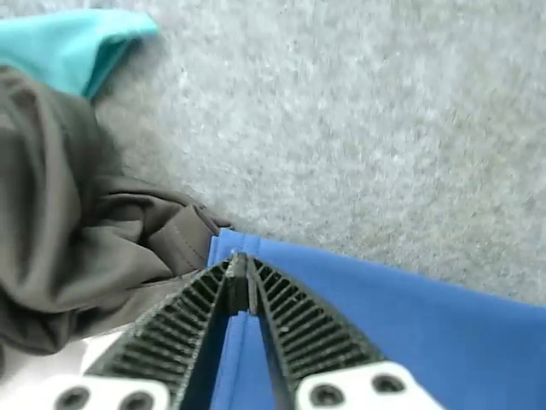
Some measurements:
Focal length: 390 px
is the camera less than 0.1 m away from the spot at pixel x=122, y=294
no
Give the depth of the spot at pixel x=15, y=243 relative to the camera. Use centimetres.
approximately 14 cm
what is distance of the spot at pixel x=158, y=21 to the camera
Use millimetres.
approximately 209 mm
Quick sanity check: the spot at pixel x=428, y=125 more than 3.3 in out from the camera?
yes
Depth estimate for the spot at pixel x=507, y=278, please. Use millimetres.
approximately 193 mm
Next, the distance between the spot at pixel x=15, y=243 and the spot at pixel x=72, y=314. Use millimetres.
approximately 38 mm
